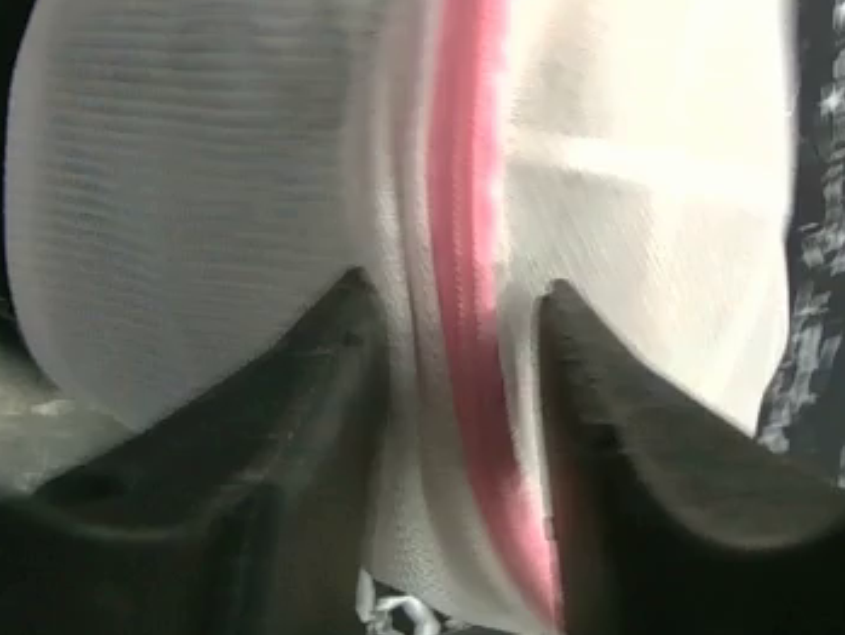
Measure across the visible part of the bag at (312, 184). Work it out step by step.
True span ≈ 15.5 cm
Opposite edges: (6, 184), (792, 184)
Span in pixels = 792 - 6 = 786 px
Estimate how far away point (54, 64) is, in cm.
18.6
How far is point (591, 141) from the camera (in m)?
0.161
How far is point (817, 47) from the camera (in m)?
0.499
